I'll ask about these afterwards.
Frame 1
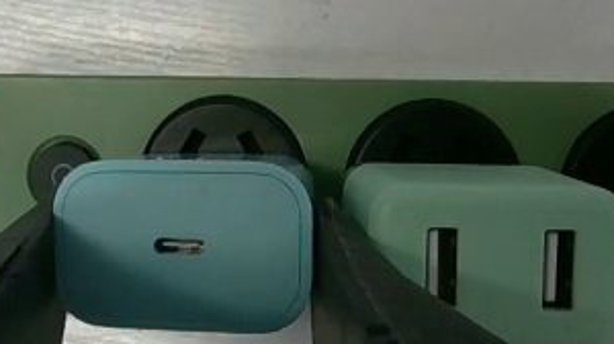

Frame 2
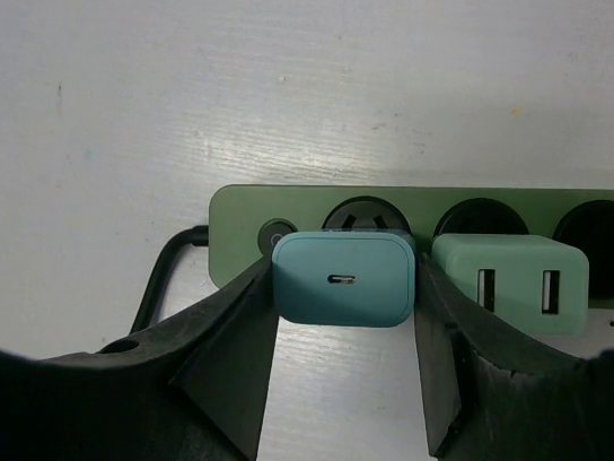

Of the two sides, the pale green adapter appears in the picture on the right.
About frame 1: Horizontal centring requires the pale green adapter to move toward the left.
